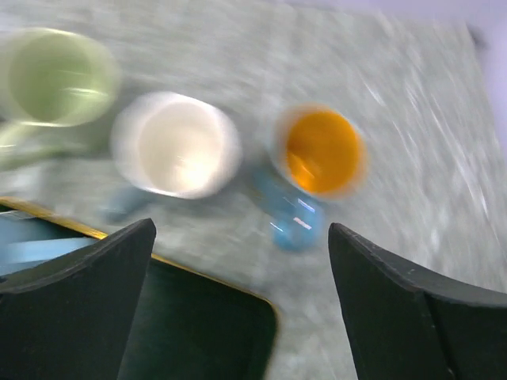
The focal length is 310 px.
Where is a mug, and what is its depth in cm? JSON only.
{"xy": [177, 148], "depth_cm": 25.3}
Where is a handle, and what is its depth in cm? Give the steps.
Location: (129, 199)
Edge pixels: (117, 190), (131, 213)
Span in pixels = sqrt((131 - 117)^2 + (213 - 190)^2) = 27 px
Physical span: about 2.8 cm
Depth = focal length * physical span / span in pixels = 310 * 2.8 / 27 = 32.1 cm
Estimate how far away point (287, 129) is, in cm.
26.9
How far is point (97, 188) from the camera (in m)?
0.321
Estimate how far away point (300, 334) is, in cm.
33.8
